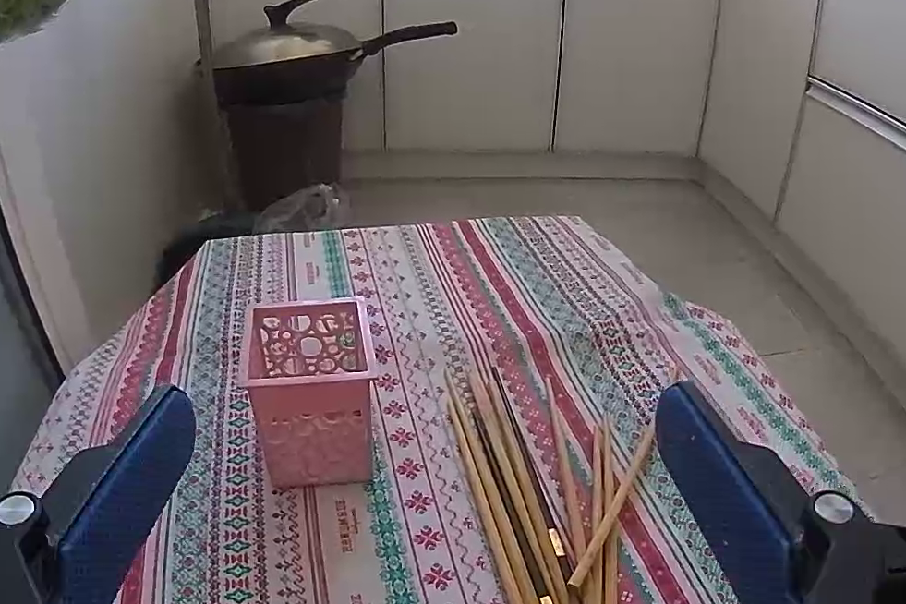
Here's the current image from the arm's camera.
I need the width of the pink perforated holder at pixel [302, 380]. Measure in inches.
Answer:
2.7 inches.
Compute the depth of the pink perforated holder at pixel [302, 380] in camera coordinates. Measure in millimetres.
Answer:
295 millimetres.
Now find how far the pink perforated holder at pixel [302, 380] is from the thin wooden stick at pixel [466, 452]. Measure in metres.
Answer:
0.140 metres.
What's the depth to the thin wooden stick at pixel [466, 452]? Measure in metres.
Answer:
0.371 metres.
